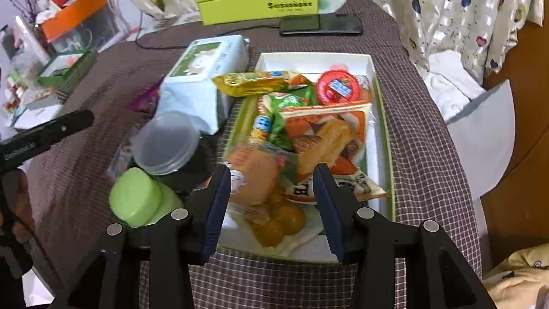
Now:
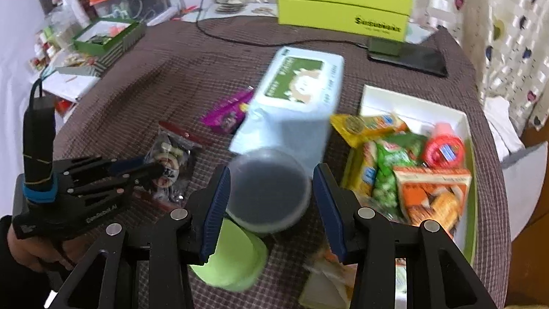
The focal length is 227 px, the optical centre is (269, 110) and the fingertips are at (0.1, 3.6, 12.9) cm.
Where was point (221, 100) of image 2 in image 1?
[143, 90]
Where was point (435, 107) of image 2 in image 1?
[334, 55]
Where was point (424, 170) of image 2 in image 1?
[313, 107]
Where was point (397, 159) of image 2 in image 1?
[285, 104]
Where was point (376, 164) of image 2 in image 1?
[271, 114]
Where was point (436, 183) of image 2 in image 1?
[323, 114]
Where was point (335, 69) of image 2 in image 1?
[230, 45]
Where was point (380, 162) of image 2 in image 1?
[275, 111]
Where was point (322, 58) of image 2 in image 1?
[221, 40]
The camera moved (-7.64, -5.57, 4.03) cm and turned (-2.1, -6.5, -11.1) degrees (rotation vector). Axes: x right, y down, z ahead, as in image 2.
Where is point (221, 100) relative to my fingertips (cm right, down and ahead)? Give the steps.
In image 1: (143, 90)
Lens distortion: too large to triangulate
Estimated depth ≈ 32.1 cm
Right of the camera ≈ -7.0 cm
Down from the camera ≈ -1.5 cm
Offset = (right, down, depth) − fingertips = (-7.0, -1.5, 32.1) − (0.1, 3.6, 12.9) = (-7.1, -5.1, 19.2) cm
Would the fingertips close on that exact spot? no
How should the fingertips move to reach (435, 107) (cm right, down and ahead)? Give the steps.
In image 1: (334, 55)
Lens distortion: too large to triangulate
Estimated depth ≈ 22.6 cm
Right of the camera ≈ 20.4 cm
Down from the camera ≈ -0.4 cm
Offset = (right, down, depth) − fingertips = (20.4, -0.4, 22.6) − (0.1, 3.6, 12.9) = (20.3, -4.0, 9.7) cm
Would the fingertips close on that exact spot? no
